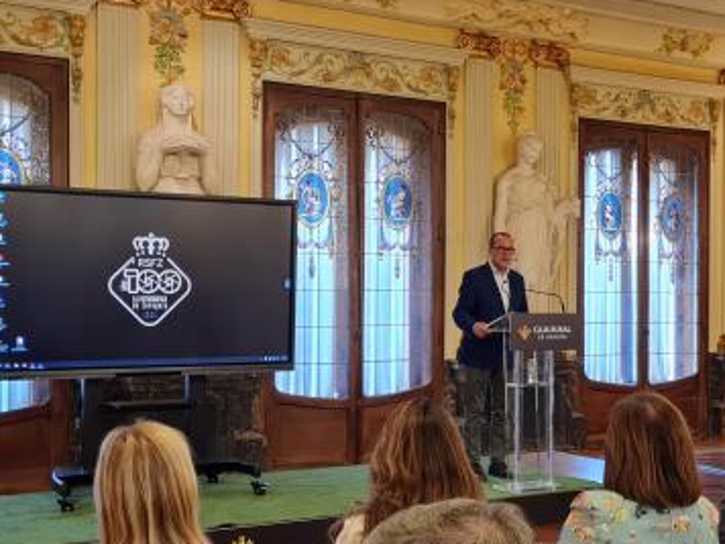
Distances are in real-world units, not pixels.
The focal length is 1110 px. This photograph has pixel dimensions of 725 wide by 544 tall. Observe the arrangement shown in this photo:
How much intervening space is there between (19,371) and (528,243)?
4.31 m

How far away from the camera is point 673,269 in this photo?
10437 mm

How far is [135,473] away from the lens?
222cm

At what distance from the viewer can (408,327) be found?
913cm

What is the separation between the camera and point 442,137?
9255mm

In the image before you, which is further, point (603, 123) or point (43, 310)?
point (603, 123)

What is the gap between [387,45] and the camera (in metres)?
9.00

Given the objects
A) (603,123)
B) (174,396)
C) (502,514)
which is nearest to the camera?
(502,514)

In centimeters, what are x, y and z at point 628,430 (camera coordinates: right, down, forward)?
(66, 40, 271)

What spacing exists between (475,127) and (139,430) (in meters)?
7.35

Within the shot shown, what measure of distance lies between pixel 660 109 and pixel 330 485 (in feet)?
16.9

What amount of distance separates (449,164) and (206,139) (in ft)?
6.83

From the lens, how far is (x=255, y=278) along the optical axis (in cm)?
750

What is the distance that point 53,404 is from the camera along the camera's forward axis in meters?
7.90

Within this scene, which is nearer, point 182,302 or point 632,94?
point 182,302

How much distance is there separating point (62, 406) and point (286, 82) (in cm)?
287

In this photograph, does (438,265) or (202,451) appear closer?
(202,451)

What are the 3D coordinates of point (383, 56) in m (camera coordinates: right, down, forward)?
(0.18, -1.73, 9.01)

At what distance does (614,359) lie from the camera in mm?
10027

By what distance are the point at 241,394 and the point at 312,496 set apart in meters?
1.54

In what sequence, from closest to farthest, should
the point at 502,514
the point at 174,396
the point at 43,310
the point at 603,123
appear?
the point at 502,514 < the point at 43,310 < the point at 174,396 < the point at 603,123

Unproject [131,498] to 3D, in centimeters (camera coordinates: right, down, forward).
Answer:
(-44, 43, 221)

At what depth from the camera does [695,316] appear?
1046 centimetres
